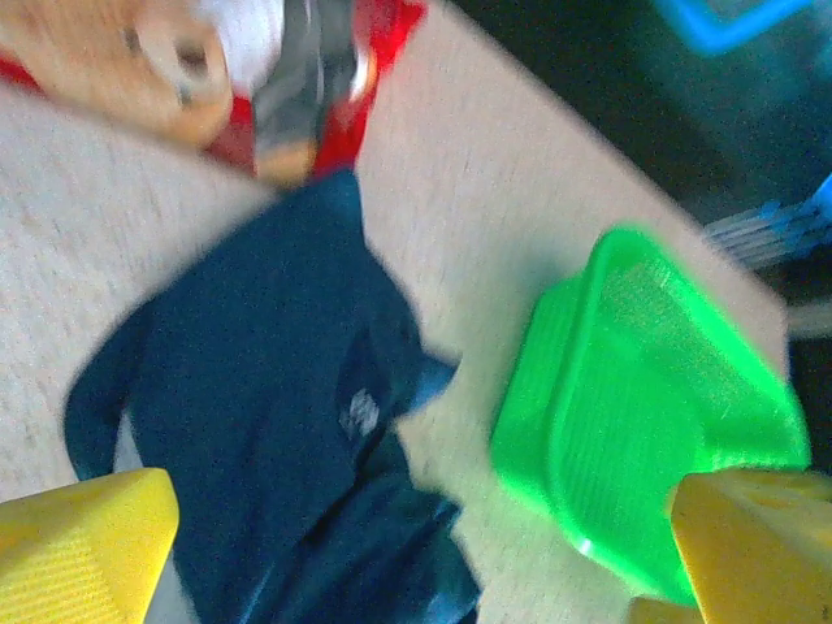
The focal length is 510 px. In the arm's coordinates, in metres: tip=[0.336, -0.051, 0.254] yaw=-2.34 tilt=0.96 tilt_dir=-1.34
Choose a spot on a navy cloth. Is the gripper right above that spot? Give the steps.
Navy cloth: at (261, 376)
Spot straight below the gripper: (163, 471)
Gap right in the image ≈ 0.041 m
Gap up in the image ≈ 0.054 m
Image right, in the arm's axes = (cos(yaw), sin(yaw)) = (cos(-2.34), sin(-2.34)) = (-0.696, -0.718)
Image up, in the arm's axes = (-sin(yaw), cos(yaw)) = (0.718, -0.696)
Move = gap right × image right + gap up × image up = 0.041 × (-0.696, -0.718) + 0.054 × (0.718, -0.696) = (0.010, -0.067) m
Goal = tip + move = (0.336, -0.051) + (0.010, -0.067) = (0.346, -0.118) m
Length of the move = √(0.010² + (-0.067)²) = 0.068 m
Lined up (within 0.02 m)? 0.068 ≥ 0.02, so no
